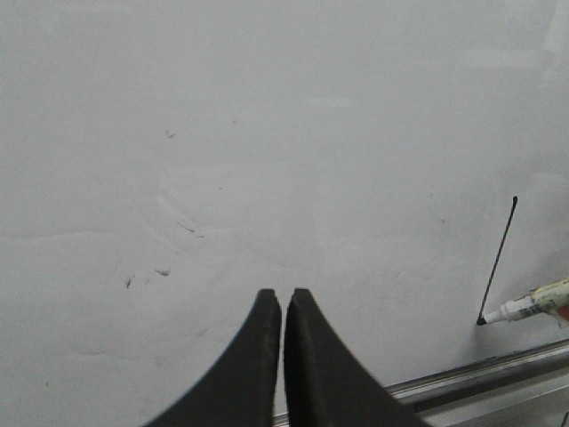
Looking through the camera, pixel column 478, row 236 is about 0.29 metres away.
The direct distance between pixel column 23, row 327 and pixel column 332, row 66 works out to 0.20 metres.
Along the camera's viewing axis, pixel column 332, row 66 is 0.22 metres out.
The picture puts pixel column 162, row 174 at a depth of 0.21 metres.
Measured from the camera, pixel column 167, row 391 is 0.25 metres away.
The distance from pixel column 186, row 290 to pixel column 162, row 174 is 0.07 metres.
